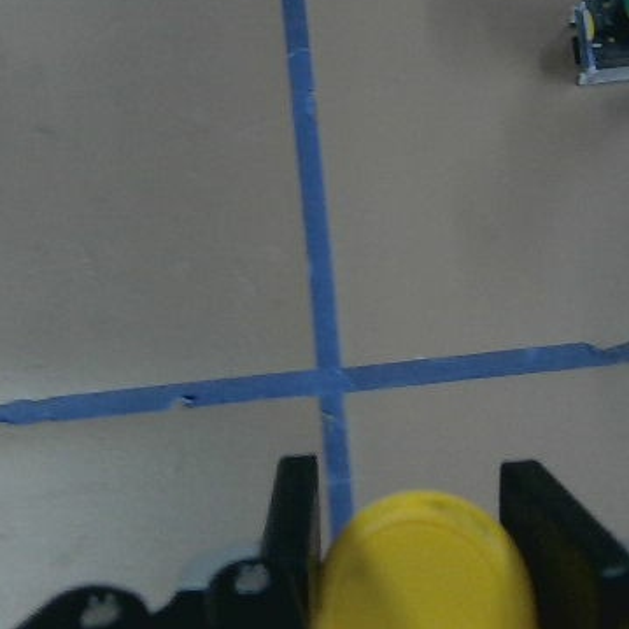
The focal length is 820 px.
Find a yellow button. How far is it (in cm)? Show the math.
Pixel: (423, 563)
Edge pixels: (325, 562), (522, 562)
Span in pixels = 522 − 325 = 197 px
True span ≈ 3.4 cm
Depth = focal length × true span ÷ span in pixels = 820 × 3.4 ÷ 197 = 14.2 cm
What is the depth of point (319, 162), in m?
0.332
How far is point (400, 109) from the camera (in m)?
0.333
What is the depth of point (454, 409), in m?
0.321
